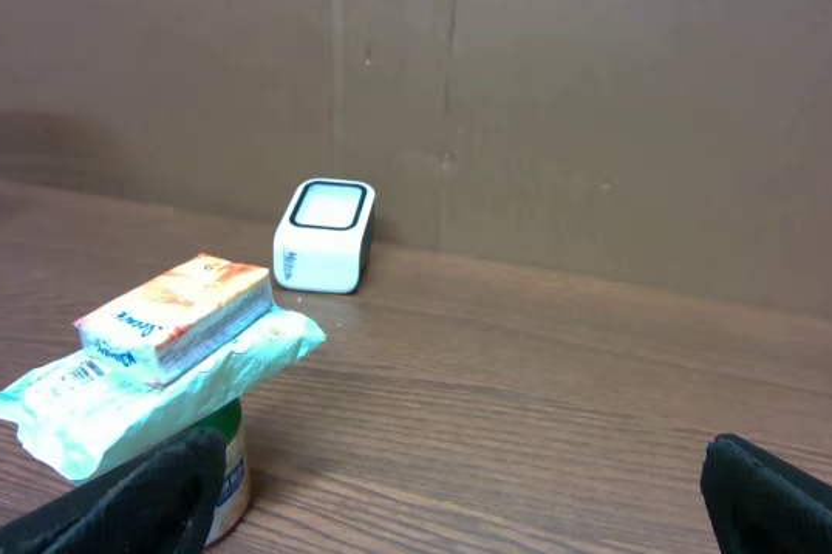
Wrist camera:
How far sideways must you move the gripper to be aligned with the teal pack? left by 155 mm
